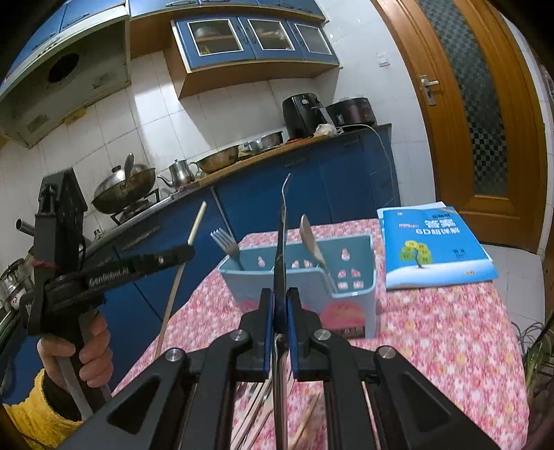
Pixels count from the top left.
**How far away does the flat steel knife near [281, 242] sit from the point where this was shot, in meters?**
0.147 m.

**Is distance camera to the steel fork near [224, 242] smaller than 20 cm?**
No.

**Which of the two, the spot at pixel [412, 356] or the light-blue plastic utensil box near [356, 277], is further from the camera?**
The light-blue plastic utensil box near [356, 277].

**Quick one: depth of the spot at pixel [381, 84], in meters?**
1.009 m.

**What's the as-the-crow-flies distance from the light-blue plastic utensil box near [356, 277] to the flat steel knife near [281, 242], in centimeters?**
15.5 cm.

